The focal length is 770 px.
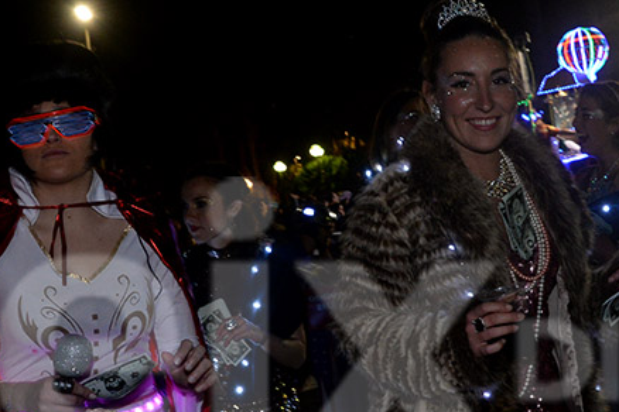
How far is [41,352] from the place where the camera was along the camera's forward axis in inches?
94.9

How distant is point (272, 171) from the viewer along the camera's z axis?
6350 cm

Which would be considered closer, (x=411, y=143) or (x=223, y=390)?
(x=411, y=143)

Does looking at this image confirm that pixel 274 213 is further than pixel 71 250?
Yes

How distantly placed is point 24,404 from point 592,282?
1.79 metres

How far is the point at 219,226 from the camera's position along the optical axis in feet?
11.9

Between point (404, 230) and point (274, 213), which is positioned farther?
point (274, 213)

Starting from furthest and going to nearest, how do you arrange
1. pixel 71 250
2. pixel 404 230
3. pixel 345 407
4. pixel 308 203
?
pixel 308 203
pixel 345 407
pixel 71 250
pixel 404 230

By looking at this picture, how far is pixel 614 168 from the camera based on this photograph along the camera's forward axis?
413cm

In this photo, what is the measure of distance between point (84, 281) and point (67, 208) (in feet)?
0.86

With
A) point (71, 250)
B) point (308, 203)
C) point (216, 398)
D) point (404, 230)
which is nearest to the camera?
point (404, 230)

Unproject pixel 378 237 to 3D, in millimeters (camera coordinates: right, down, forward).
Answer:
(194, 89, 2152)

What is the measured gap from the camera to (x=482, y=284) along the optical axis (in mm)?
2091

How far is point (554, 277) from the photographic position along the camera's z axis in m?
2.37

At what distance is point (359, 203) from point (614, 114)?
8.09 ft

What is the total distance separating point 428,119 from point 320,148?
60577mm

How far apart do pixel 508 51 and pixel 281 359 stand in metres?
1.74

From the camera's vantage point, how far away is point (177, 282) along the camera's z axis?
2671 mm

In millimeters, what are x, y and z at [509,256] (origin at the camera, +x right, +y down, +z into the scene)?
(600, 150, 2266)

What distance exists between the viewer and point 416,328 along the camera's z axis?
202cm

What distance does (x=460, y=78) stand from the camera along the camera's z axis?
7.81 ft

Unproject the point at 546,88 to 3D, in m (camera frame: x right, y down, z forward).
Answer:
(2.59, -1.29, 8.30)

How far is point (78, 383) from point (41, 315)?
0.34 m
